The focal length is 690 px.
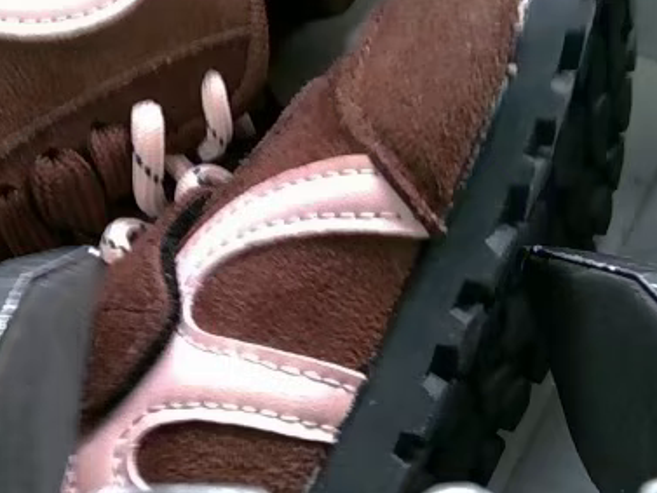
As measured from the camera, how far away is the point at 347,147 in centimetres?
10.3

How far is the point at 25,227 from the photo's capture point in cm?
12.1

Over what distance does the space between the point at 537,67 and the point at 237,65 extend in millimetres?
59

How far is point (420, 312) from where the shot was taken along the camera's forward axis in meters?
0.096

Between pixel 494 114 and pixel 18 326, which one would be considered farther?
pixel 494 114

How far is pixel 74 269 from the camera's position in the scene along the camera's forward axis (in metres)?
0.088

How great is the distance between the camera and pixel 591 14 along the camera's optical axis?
0.350 ft

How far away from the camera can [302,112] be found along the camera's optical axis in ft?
0.369

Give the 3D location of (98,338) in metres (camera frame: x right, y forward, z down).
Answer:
(-0.035, 0.101, 0.014)

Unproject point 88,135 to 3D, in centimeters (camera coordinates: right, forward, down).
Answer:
(-4.4, 12.3, -2.1)

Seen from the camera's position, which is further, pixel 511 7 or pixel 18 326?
pixel 511 7

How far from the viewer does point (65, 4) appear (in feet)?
0.390

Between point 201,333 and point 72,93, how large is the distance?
5.4 centimetres

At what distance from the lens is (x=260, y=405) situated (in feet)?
0.311

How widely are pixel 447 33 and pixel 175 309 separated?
0.193 ft

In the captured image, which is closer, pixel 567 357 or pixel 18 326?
pixel 18 326

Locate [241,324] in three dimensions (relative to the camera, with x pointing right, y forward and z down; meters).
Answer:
(-0.013, 0.098, 0.011)

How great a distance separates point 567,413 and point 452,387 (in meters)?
0.016

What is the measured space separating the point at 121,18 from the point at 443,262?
0.242ft

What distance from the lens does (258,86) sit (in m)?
0.141
